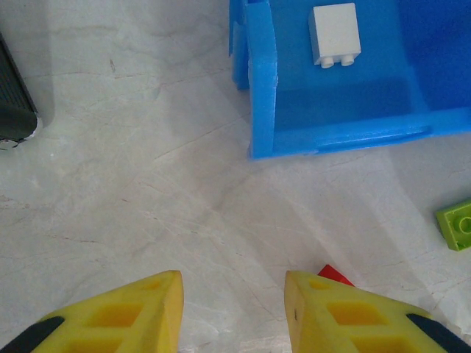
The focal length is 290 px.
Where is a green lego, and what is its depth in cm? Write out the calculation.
Pixel: (458, 224)
Edge pixels: (453, 206), (453, 250)
Size in pixels = 250 - 206 = 44 px
Actual size ≈ 3.4 cm
Distance = focal length * actual size / size in pixels = 290 * 3.4 / 44 = 22.4 cm
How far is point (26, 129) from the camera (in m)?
0.198
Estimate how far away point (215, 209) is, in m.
0.228
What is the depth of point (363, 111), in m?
0.228
